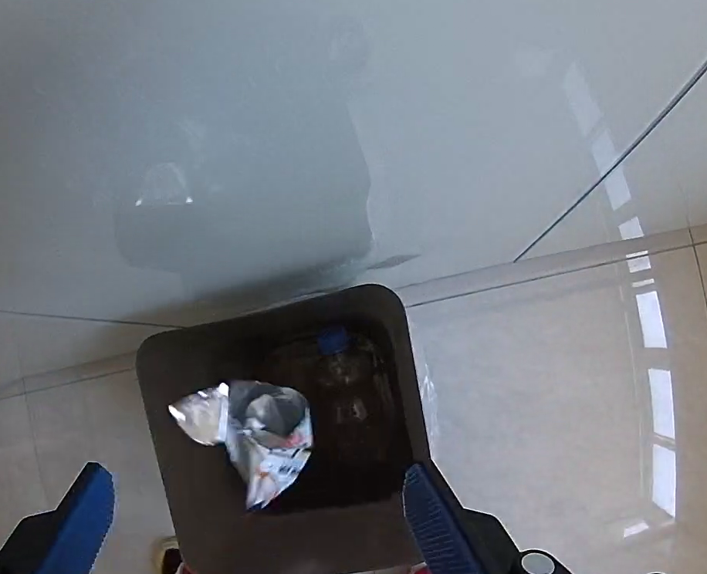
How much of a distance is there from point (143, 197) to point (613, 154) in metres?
0.230

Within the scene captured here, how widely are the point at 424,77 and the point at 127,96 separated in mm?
81

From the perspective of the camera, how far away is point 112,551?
0.640 meters

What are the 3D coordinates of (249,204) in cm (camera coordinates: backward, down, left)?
(-19.7, -3.5, 4.3)

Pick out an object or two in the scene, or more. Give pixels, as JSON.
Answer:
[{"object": "crumpled wrapper", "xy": [264, 428]}]

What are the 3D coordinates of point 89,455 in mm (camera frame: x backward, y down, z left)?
(-663, 276, 431)

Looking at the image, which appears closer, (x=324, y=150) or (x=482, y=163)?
(x=324, y=150)

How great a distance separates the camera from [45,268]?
0.636ft

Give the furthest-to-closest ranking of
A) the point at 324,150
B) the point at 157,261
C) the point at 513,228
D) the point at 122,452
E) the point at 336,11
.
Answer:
the point at 122,452
the point at 513,228
the point at 157,261
the point at 324,150
the point at 336,11

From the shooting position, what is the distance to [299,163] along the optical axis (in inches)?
6.69

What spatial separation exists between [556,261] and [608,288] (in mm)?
88

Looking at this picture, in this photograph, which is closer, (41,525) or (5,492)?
(41,525)

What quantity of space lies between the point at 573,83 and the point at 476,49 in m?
0.049

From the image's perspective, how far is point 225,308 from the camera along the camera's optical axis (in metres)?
0.443

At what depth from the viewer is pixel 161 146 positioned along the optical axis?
12.9 centimetres

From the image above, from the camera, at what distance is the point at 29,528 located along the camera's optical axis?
0.226ft

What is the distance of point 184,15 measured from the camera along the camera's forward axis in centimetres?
8.0

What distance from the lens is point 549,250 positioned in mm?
523
